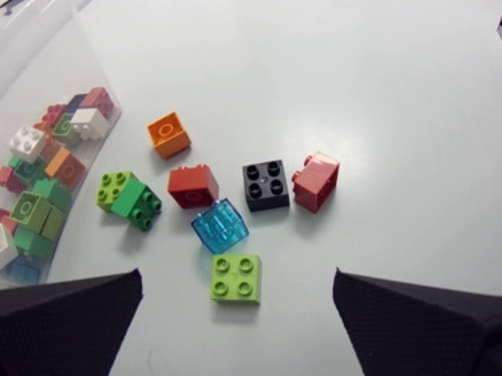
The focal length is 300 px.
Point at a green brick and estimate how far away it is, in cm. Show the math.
Pixel: (236, 281)
Edges: (212, 278), (260, 278)
Size in pixels = 260 − 212 = 48 px
Physical size ≈ 3.2 cm
Distance from the camera = focal length × physical size ÷ size in pixels = 300 × 3.2 ÷ 48 = 20.0 cm
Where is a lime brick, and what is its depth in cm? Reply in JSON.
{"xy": [30, 212], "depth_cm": 22.5}
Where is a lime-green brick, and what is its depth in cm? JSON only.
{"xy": [113, 181], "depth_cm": 25.8}
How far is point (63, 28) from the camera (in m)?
0.206
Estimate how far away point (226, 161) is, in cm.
26.4
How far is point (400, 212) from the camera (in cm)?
21.1
